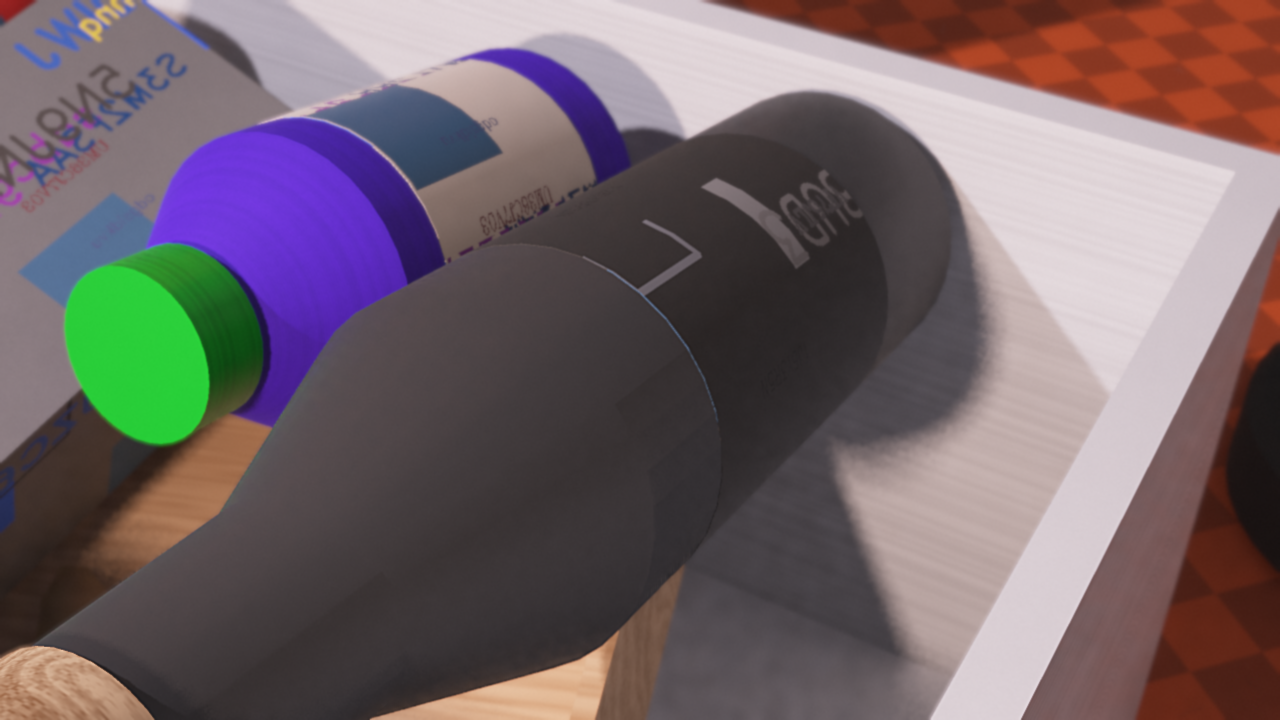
Is point (961, 158) out past 30in from the camera? No.
Is point (123, 333) out past 20in from the camera? No.
Is the bottle at pixel (325, 232) out past 30in from the camera? No.
Is point (1165, 641) out past 10in from the camera? Yes.
